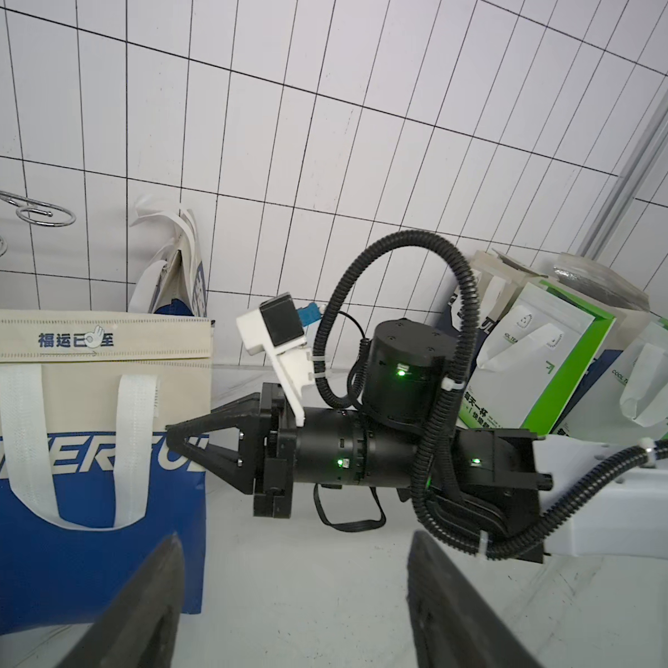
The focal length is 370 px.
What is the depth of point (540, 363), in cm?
60.5
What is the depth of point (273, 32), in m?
0.517
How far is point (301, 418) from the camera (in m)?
0.276
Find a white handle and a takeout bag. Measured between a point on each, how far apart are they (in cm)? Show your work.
White handle: at (19, 383), depth ≈ 27.0 cm
Takeout bag: at (57, 393), depth ≈ 27.8 cm
Offset in the image plane ≈ 2.3 cm
Depth offset = 27.8 − 27.0 = 0.8 cm
Straight-line distance = √(offset in the image plane² + depth offset²) = √(2.3² + 0.8²) = 2.4 cm
